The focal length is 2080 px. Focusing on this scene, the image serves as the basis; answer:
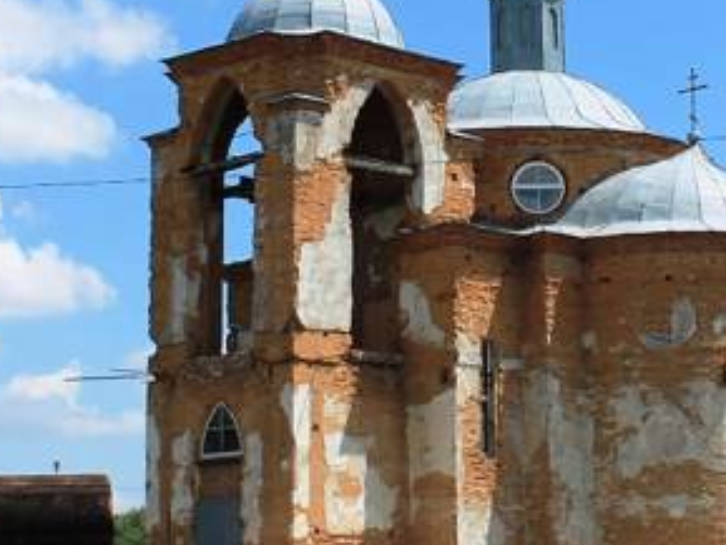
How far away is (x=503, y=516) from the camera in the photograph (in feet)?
112

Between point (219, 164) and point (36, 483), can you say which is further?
point (219, 164)

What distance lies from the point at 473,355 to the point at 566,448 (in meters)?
2.27

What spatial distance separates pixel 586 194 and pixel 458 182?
237 centimetres

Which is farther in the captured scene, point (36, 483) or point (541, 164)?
point (541, 164)

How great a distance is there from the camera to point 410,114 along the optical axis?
1401 inches

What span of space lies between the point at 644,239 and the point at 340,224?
5.09m

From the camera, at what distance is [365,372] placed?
33894 mm

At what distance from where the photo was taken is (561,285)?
115 feet

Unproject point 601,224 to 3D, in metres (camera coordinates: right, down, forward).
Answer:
(4.10, -0.82, 35.67)

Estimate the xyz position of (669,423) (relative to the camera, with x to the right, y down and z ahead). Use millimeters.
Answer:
(5030, 2474, 34082)

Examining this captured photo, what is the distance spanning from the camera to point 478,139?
37.0 meters

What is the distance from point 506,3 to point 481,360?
428 inches

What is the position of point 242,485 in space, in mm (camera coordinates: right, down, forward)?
(-1918, 3398, 33195)

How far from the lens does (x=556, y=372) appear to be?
34643mm

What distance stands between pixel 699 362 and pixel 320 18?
8680 millimetres

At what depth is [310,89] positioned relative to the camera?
1342 inches

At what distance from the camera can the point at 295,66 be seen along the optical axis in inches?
1345

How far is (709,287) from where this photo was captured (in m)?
34.3

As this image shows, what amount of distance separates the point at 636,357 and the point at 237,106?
838 cm
